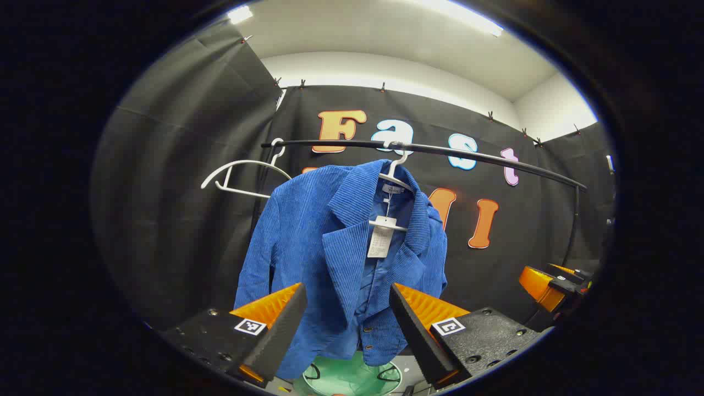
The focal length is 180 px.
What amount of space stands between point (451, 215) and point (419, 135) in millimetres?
470

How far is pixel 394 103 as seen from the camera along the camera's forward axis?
82.3 cm

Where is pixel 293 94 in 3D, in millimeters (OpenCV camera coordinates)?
(-345, -730, 840)

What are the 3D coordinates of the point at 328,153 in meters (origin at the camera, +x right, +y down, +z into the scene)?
(-0.104, -0.251, 0.795)

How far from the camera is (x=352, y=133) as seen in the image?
809mm

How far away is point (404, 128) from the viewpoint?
776 mm

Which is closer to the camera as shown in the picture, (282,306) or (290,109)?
(282,306)

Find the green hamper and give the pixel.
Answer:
[349, 379]

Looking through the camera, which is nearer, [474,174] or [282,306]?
[282,306]

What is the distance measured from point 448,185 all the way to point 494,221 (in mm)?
345

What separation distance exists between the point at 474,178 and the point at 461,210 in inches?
7.97

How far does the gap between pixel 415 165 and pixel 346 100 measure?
1.842 feet

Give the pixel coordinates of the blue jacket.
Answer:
(341, 259)

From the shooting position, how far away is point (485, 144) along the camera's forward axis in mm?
722

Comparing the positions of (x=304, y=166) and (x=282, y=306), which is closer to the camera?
(x=282, y=306)

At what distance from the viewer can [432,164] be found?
28.67 inches

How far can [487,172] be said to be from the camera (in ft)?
2.316

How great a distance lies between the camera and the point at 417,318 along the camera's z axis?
0.286 feet

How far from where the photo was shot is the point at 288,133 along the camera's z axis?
836 mm
